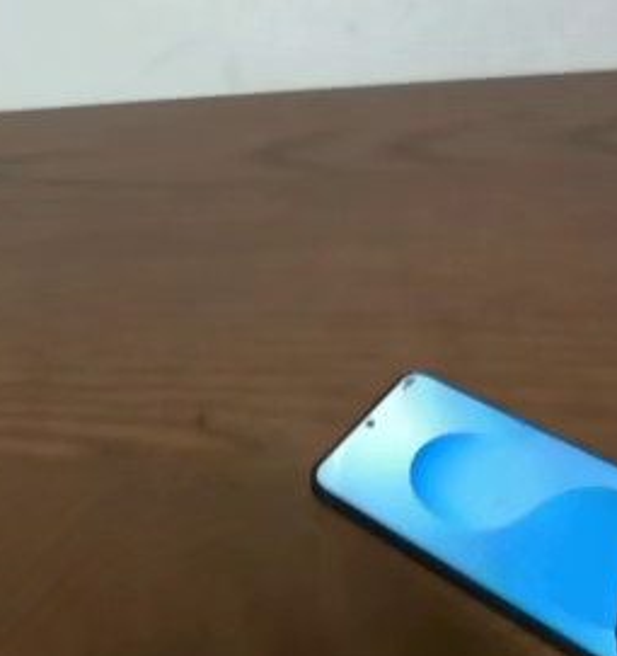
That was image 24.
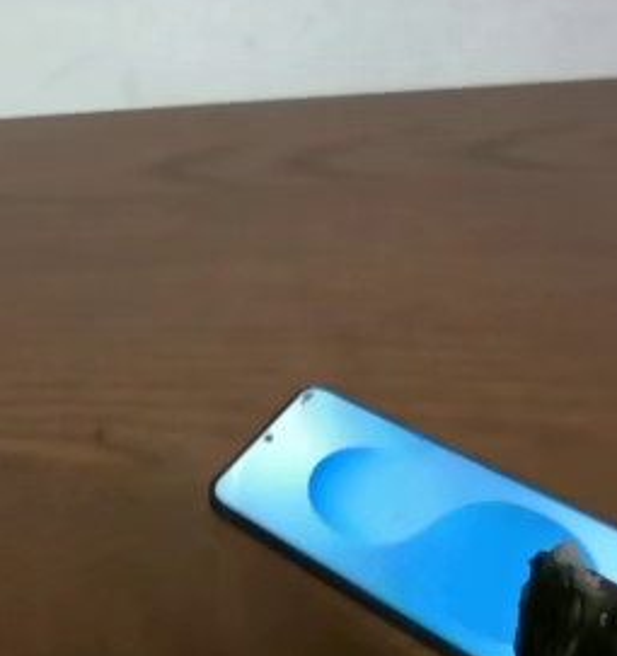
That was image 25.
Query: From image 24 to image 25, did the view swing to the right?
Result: yes
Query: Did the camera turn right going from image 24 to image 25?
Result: yes
